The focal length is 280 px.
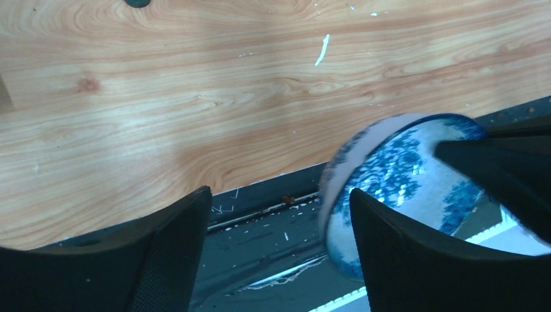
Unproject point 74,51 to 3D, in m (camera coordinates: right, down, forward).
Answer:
(-0.160, -0.083, 0.215)

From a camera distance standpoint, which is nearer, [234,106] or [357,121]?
[234,106]

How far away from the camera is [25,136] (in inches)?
8.30

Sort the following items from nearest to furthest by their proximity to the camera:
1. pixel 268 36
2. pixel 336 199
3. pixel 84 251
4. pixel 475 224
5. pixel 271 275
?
pixel 84 251
pixel 336 199
pixel 268 36
pixel 271 275
pixel 475 224

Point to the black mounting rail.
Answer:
(260, 253)

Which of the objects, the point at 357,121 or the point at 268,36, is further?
the point at 357,121

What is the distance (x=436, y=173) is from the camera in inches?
7.77

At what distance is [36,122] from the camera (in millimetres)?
212

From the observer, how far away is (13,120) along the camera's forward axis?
0.208 metres

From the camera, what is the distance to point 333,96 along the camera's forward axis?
0.935 ft

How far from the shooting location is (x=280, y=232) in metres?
0.282

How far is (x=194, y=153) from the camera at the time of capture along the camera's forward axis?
0.820ft

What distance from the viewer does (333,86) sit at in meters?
0.284

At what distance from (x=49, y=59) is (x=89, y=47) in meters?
0.030

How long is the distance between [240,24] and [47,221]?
0.751 ft

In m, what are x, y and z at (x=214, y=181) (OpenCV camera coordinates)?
(-0.060, 0.020, 0.258)

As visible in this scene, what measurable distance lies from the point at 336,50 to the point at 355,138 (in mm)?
153

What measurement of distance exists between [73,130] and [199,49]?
0.121 metres
